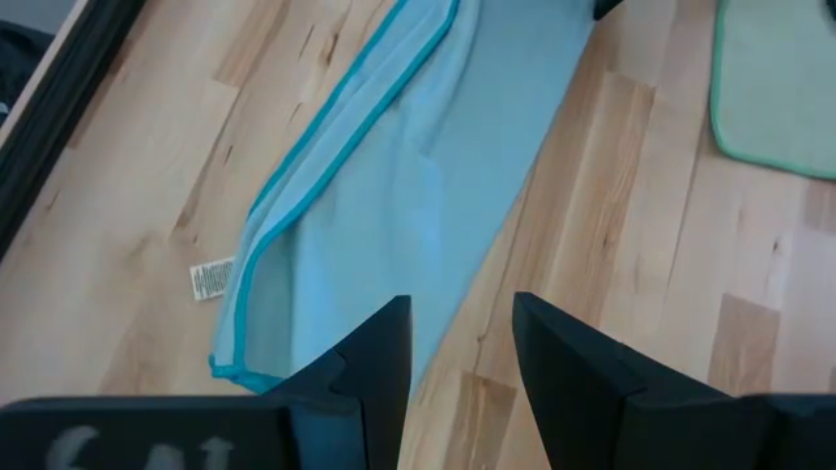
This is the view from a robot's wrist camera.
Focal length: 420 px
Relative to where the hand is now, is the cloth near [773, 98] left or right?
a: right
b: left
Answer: a
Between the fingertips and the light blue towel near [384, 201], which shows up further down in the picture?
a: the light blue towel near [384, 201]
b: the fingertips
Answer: b
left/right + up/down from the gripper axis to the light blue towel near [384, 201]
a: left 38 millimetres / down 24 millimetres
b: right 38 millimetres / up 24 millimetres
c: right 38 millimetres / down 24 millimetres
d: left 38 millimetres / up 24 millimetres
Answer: a
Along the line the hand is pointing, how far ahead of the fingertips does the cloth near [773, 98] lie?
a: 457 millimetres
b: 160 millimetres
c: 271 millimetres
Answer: c
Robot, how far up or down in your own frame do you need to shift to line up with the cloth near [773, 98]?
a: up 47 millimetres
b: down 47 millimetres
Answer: a
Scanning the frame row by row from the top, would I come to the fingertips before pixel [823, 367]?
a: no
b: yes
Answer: b
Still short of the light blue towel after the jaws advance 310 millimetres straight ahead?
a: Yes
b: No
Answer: b
